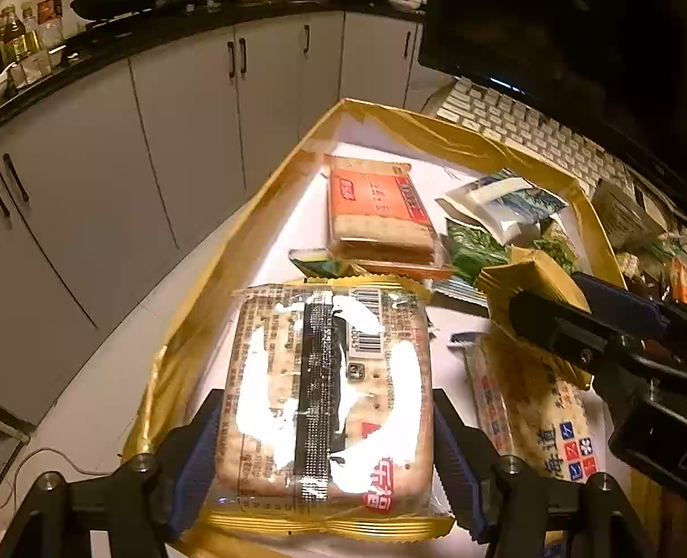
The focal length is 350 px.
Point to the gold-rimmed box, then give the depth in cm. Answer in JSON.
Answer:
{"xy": [273, 202], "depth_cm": 18.1}

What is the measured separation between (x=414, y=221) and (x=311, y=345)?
0.338ft

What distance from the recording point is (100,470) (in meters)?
0.634

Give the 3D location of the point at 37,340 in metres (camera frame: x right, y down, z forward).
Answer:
(-0.764, 0.134, 0.602)

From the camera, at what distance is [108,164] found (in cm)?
65.2

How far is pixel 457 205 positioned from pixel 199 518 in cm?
23.5

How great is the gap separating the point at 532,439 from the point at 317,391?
9.6 centimetres

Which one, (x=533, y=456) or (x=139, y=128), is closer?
(x=533, y=456)

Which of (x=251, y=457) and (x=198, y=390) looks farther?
(x=198, y=390)

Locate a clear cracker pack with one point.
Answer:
(329,393)

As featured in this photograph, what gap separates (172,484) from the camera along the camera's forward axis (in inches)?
2.46

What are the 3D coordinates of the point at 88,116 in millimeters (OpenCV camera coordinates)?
(-542, -371, 539)

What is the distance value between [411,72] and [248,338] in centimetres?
158.4

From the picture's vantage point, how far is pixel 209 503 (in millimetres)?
81

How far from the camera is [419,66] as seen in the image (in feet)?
4.246

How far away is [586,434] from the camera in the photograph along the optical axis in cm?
12.1

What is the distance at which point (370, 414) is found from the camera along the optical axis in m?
0.096

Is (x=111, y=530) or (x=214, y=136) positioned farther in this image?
(x=214, y=136)

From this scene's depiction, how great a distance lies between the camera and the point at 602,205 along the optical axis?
23.1 centimetres
